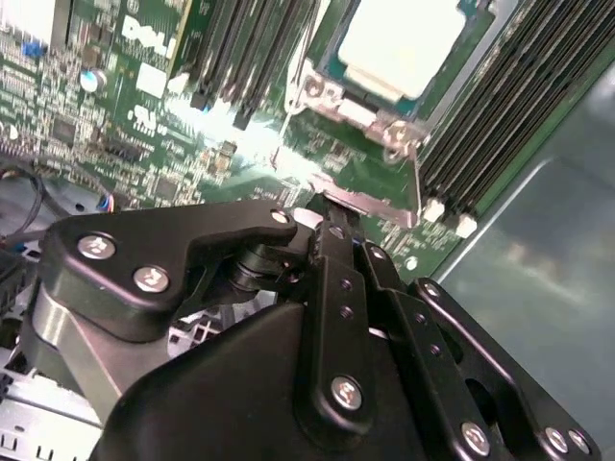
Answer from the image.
the cpu near (399, 43) depth from viewpoint (cm):
16.3
farther object (pixel (596, 332) | the motherboard near (125, 105)):
pixel (596, 332)
pixel (84, 316) distance from viewpoint (cm):
6.7
depth of pixel (269, 410) (cm):
6.0
greater camera distance (pixel (217, 156), pixel (214, 355)):
pixel (217, 156)
spatial distance the cpu near (399, 43) to the motherboard near (125, 105) (cm):
13.5
